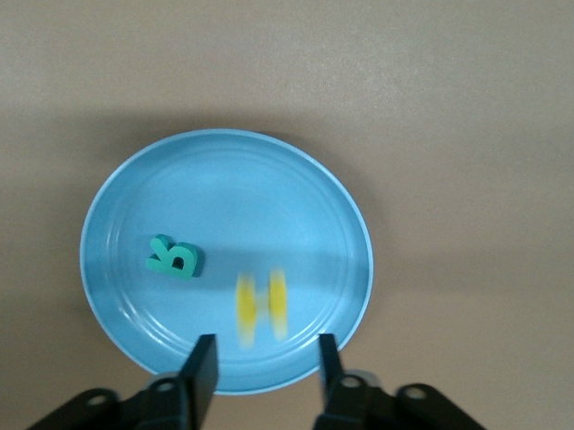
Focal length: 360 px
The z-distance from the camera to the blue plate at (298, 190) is 24.2cm.
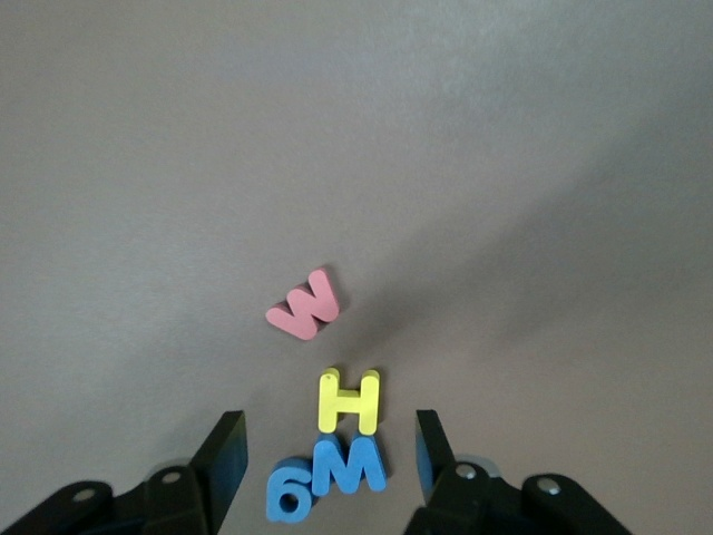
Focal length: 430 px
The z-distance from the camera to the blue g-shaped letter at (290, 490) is 22.4cm.
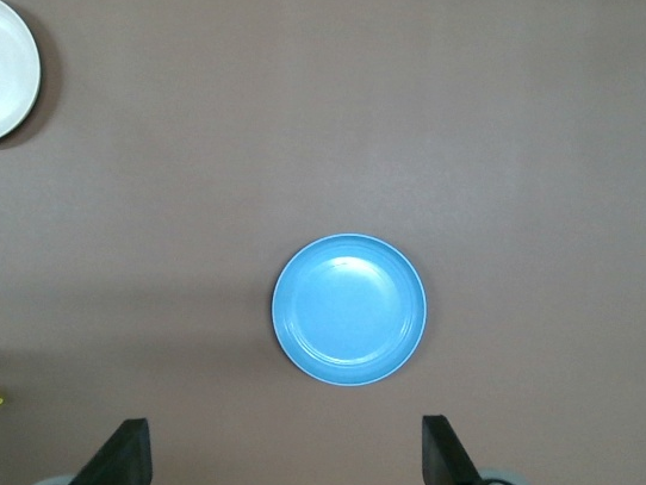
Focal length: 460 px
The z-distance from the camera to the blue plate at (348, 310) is 60.7cm.
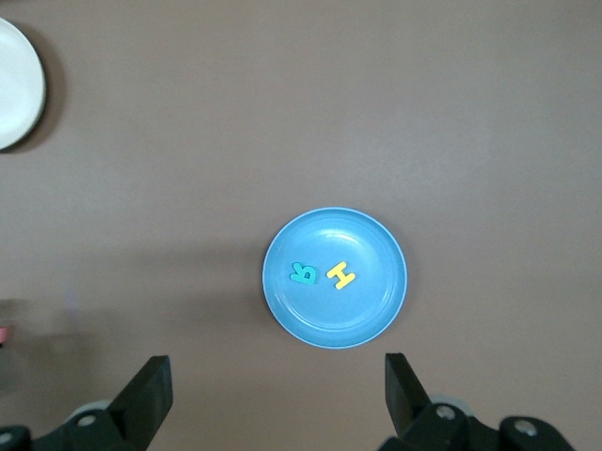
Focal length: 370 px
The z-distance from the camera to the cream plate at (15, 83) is 53.9cm.
